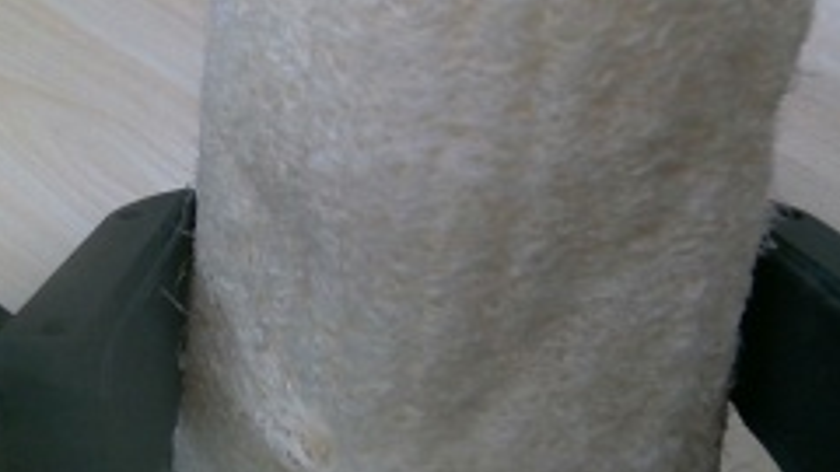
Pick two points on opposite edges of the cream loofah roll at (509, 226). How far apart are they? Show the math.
True size ~ 5.3 cm
Edges: (202, 202), (757, 246)
Size in pixels = sqrt((757 - 202)**2 + (246 - 202)**2) = 557 px
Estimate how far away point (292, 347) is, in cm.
7.0
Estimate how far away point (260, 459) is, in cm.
7.5
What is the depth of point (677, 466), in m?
0.074
